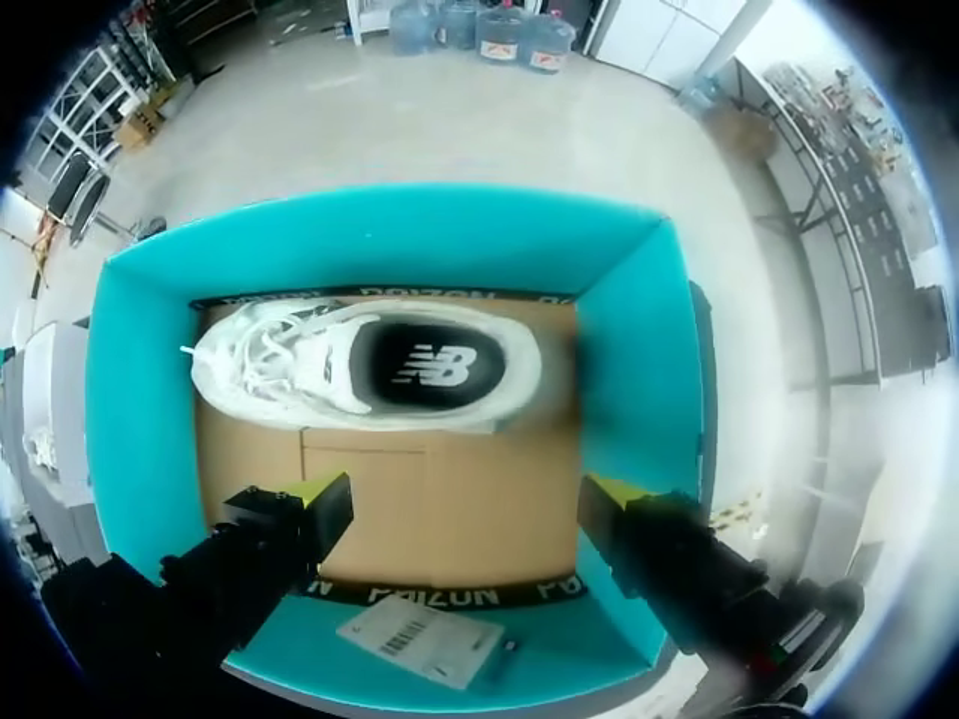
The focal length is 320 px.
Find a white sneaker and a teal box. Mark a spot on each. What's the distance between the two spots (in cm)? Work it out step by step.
White sneaker: at (291, 360), depth: about 16.1 cm
Teal box: at (607, 255), depth: about 18.6 cm
Offset in the image plane: about 20.4 cm
Depth offset = 18.6 - 16.1 = 2.5 cm
Distance = sqrt(offset in the image plane^2 + depth offset^2) = sqrt(20.4^2 + 2.5^2) = 20.6 cm
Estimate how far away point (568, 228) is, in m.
0.159
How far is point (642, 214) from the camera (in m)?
0.138
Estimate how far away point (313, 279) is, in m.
0.221
